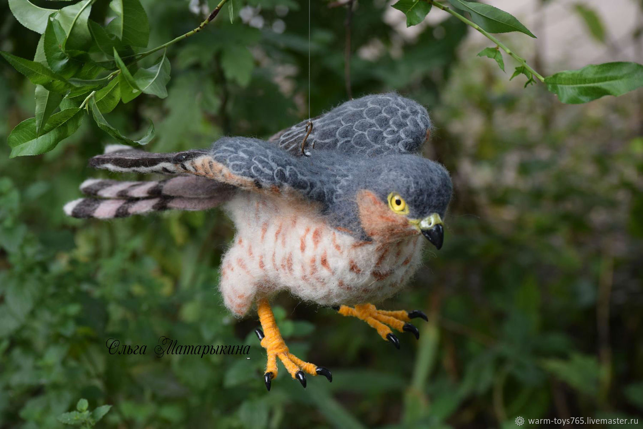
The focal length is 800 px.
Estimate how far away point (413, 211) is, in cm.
45.0
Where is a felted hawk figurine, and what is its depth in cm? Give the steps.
Position in the image: (302, 212)
Endpoints: (70, 203), (440, 219)
Apparent size = √((440 - 70)² + (219 - 203)²) = 370 px
True size ≈ 23.0 cm
Distance = focal length × true size / apparent size = 800 × 23.0 / 370 = 49.7 cm
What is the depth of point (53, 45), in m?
0.453
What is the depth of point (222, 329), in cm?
72.4
